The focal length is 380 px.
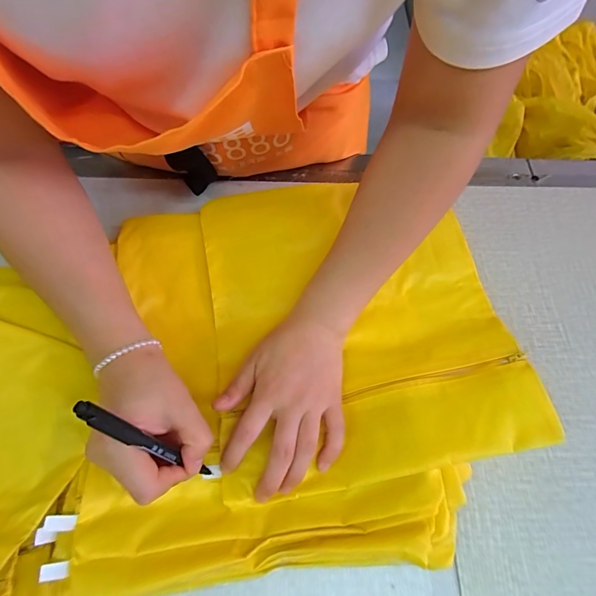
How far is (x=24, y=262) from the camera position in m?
0.29

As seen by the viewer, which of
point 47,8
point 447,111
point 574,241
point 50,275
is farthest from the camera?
point 574,241

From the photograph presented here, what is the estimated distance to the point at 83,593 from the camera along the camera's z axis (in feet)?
0.80

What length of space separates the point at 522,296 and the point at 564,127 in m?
0.89

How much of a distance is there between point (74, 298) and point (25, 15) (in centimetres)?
17.8

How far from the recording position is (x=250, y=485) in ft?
0.97

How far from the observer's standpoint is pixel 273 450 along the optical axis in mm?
281

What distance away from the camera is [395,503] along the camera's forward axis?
27.8 centimetres

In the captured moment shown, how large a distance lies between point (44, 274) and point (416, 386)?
310 mm

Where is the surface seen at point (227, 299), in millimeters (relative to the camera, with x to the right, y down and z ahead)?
(-69, 2, 364)

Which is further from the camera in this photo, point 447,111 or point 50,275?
point 50,275

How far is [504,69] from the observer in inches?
9.38

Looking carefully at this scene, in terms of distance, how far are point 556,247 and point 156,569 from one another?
492 millimetres

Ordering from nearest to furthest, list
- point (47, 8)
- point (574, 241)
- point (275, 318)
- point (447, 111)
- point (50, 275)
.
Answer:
point (47, 8)
point (447, 111)
point (50, 275)
point (275, 318)
point (574, 241)

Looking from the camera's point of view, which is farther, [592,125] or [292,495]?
[592,125]

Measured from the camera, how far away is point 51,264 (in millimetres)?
286

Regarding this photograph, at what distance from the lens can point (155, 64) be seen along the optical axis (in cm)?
22.5

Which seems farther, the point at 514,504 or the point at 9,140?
the point at 514,504

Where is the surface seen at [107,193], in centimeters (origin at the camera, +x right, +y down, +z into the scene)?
(-21.6, -11.8, 42.5)

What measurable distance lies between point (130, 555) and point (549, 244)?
49.9 cm

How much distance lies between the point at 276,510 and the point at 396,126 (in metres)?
0.31

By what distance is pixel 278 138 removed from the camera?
0.37 metres

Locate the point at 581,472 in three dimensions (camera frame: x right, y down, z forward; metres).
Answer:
(0.245, 0.150, 0.324)
